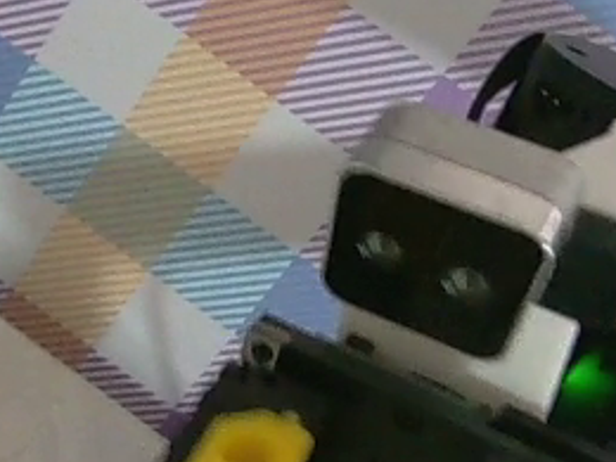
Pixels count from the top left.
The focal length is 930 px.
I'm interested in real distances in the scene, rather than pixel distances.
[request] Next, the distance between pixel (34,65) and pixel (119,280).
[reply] approx. 18.9 centimeters
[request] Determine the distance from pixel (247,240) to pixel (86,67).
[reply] approx. 18.8 centimeters
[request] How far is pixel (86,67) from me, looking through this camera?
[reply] approx. 72.3 centimeters
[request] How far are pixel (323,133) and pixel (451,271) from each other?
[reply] approx. 54.3 centimeters
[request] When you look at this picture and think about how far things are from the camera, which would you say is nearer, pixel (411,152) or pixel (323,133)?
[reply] pixel (411,152)
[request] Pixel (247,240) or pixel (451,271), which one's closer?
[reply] pixel (451,271)
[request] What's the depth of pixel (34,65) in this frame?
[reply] approx. 72.4 centimeters
